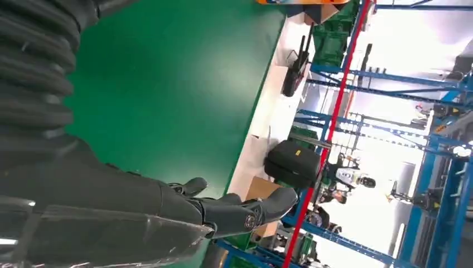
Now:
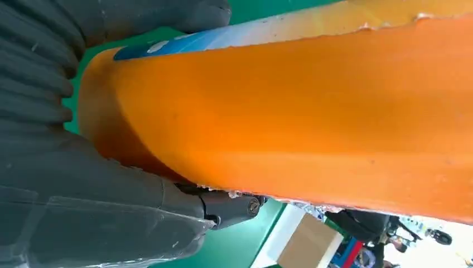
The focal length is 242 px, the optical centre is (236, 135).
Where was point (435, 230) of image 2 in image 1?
[363, 177]
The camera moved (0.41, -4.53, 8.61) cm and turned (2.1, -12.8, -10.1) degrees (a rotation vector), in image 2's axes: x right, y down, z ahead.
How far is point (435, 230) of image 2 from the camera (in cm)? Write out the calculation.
Same point in image 1: (363, 177)
Lens distortion: small
Without the rotation = (363, 177) rotated by (-2.1, 12.8, 10.1) degrees = (431, 224)
Parallax in y = 224 - 230 = -6 px, too small to triangulate
Estimated depth ≈ 324.3 cm
